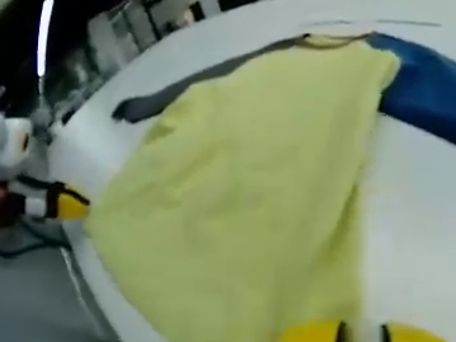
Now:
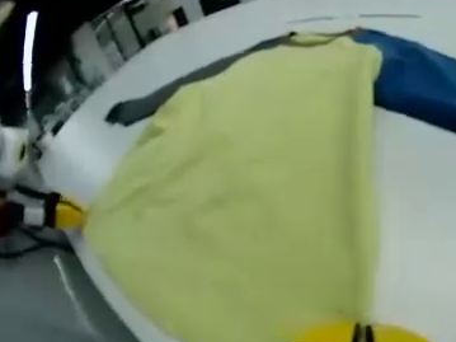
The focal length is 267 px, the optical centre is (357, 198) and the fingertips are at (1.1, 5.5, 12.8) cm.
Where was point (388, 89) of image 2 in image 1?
[397, 97]
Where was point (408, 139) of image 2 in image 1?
[413, 149]
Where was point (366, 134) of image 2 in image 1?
[370, 141]
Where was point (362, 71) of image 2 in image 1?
[373, 77]
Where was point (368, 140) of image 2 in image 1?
[372, 148]
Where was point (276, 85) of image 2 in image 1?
[288, 90]
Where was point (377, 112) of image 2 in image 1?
[383, 120]
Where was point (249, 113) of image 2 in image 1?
[259, 119]
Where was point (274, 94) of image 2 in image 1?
[286, 99]
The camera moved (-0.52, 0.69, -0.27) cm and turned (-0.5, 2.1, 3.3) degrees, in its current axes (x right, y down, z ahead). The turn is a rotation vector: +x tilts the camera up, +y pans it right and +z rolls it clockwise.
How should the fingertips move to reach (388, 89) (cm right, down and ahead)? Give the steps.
In image 1: (397, 97)
Lens distortion: small
Corrected for the turn = (397, 97) rotated by (0.5, -2.1, -3.3) degrees = (381, 93)
Disparity in x = 381 - 388 = -7 px, too small to triangulate
Estimated depth ≈ 23.4 cm
Right of the camera ≈ 2.9 cm
Down from the camera ≈ -10.2 cm
Offset = (right, down, depth) - fingertips = (2.9, -10.2, 23.4) - (1.1, 5.5, 12.8) = (1.8, -15.7, 10.6) cm
Would closing now pinch that exact spot? no
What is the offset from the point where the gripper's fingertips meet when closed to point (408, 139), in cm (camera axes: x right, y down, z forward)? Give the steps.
In image 1: (413, 149)
Lens distortion: small
Corrected for the turn = (413, 149) rotated by (0.5, -2.1, -3.3) degrees = (400, 144)
Disparity in x = 400 - 408 = -8 px, too small to triangulate
Estimated depth ≈ 19.9 cm
Right of the camera ≈ 3.9 cm
Down from the camera ≈ -4.6 cm
Offset = (right, down, depth) - fingertips = (3.9, -4.6, 19.9) - (1.1, 5.5, 12.8) = (2.8, -10.1, 7.1) cm
Would closing now pinch that exact spot? no
